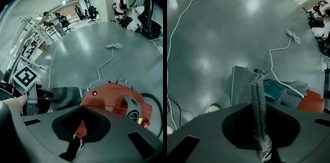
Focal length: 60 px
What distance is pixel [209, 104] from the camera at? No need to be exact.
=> 423 mm
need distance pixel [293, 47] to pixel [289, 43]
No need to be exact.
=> 78 mm
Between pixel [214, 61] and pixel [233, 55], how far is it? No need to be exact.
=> 134 mm
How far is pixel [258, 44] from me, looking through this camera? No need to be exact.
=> 471 mm
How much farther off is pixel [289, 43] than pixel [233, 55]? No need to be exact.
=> 147 mm
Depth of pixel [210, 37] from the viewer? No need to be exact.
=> 368 mm
